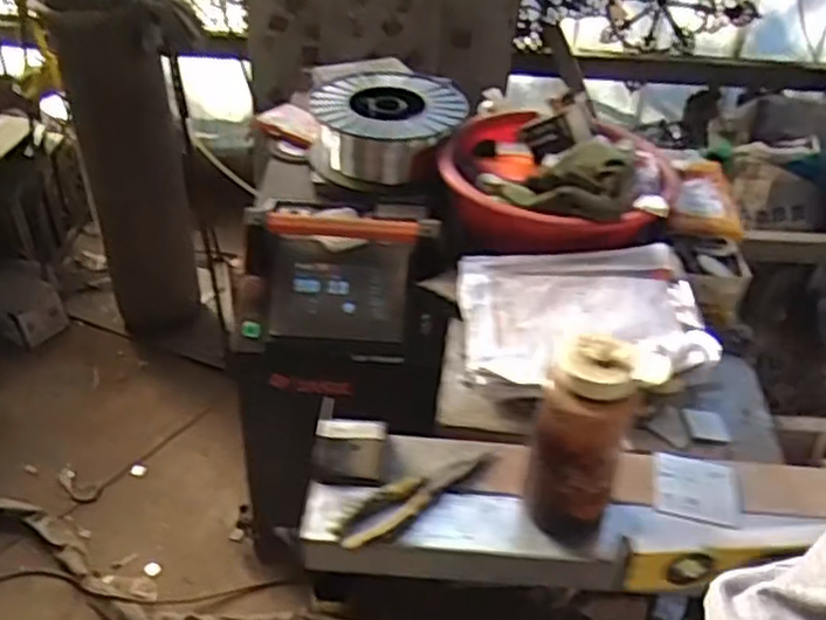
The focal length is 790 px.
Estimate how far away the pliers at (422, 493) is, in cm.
79.6
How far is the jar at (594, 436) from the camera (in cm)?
72.0
